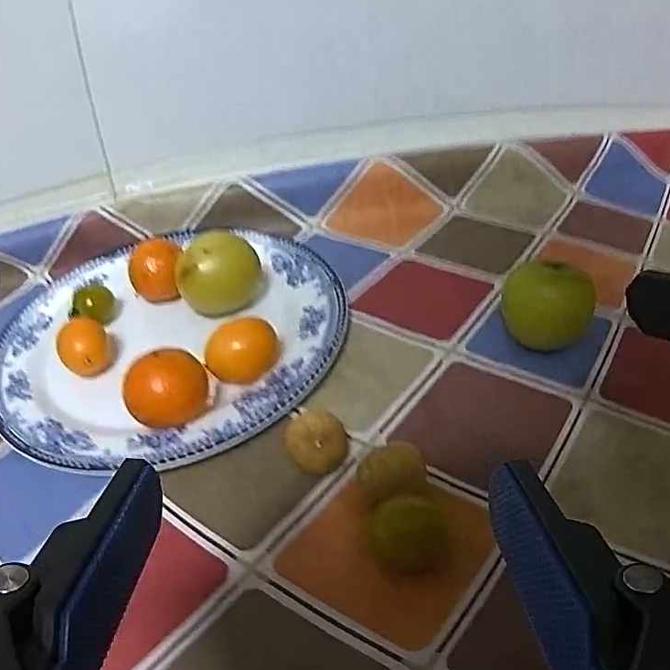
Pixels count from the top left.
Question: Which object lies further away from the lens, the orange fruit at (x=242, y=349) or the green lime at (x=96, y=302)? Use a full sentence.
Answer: Out of the orange fruit at (x=242, y=349) and the green lime at (x=96, y=302), the one further from the camera is the green lime.

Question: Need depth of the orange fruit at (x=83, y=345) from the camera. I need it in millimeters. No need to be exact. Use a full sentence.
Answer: The orange fruit at (x=83, y=345) lies at roughly 284 mm from the camera.

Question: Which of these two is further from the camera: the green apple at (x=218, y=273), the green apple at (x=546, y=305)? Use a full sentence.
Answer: Of the green apple at (x=218, y=273) and the green apple at (x=546, y=305), the camera is farther from the green apple at (x=218, y=273).

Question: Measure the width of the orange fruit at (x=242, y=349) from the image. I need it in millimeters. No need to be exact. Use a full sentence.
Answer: The breadth of the orange fruit at (x=242, y=349) is about 36 mm.

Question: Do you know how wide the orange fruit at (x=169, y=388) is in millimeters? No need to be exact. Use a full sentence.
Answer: To fit around the orange fruit at (x=169, y=388), the fingers should spread 39 mm.

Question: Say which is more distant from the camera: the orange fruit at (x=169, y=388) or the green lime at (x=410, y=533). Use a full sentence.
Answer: Of the orange fruit at (x=169, y=388) and the green lime at (x=410, y=533), the more distant from the viewpoint is the orange fruit.

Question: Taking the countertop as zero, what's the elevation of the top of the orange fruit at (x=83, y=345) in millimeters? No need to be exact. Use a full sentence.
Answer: The top of the orange fruit at (x=83, y=345) is 29 mm above the countertop.

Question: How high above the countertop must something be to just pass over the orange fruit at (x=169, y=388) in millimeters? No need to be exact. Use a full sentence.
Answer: The top of the orange fruit at (x=169, y=388) is 36 mm above the countertop.

